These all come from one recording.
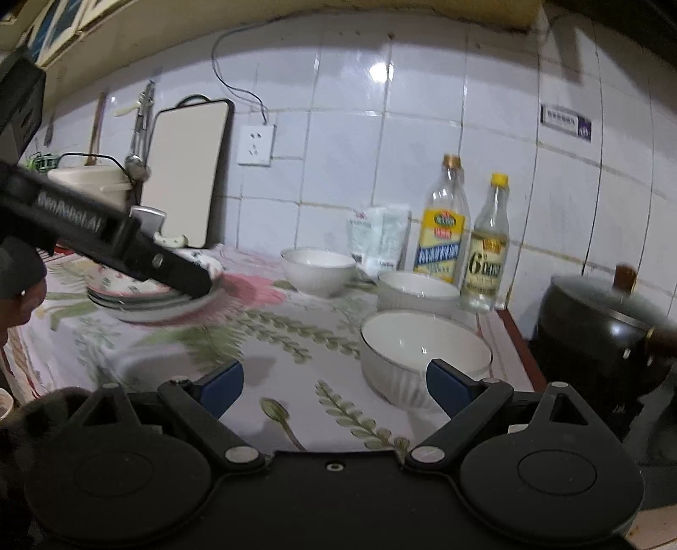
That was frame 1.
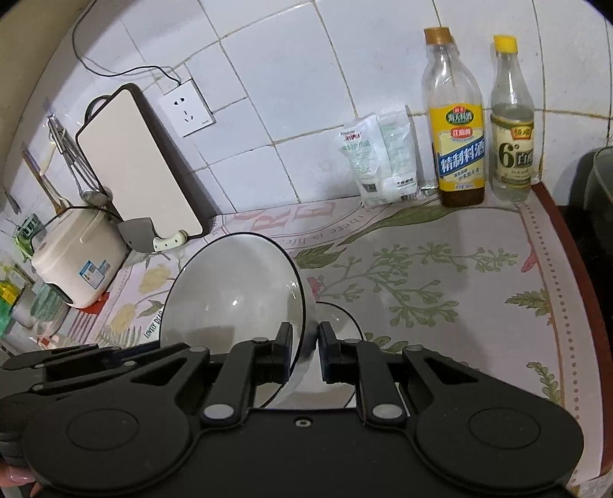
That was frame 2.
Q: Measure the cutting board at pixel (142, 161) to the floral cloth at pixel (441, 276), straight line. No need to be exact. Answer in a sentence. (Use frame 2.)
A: The 3D distance between the cutting board at pixel (142, 161) and the floral cloth at pixel (441, 276) comes to 22 inches.
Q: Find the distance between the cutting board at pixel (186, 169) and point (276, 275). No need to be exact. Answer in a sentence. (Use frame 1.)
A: The actual distance between the cutting board at pixel (186, 169) and point (276, 275) is close to 15 inches.
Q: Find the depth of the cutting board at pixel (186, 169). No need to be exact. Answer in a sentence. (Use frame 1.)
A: From where the picture was taken, the cutting board at pixel (186, 169) is about 26 inches away.
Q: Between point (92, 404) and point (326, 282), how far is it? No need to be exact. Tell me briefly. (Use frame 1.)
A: distance from point (326, 282) to point (92, 404) is roughly 16 inches
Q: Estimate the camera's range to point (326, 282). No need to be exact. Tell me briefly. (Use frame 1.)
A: Point (326, 282) appears at a camera distance of 18 inches.
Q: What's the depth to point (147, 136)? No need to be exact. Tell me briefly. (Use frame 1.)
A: Point (147, 136) sits 27 inches from the camera.
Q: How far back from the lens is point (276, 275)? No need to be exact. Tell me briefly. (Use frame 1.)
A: Point (276, 275) is at a depth of 23 inches.
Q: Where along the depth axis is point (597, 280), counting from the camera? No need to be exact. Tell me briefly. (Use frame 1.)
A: The distance between the lens and point (597, 280) is 15 inches.
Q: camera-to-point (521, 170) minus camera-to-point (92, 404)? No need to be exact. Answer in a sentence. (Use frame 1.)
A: Seen from the camera, point (521, 170) lies further off than point (92, 404) by about 16 inches.
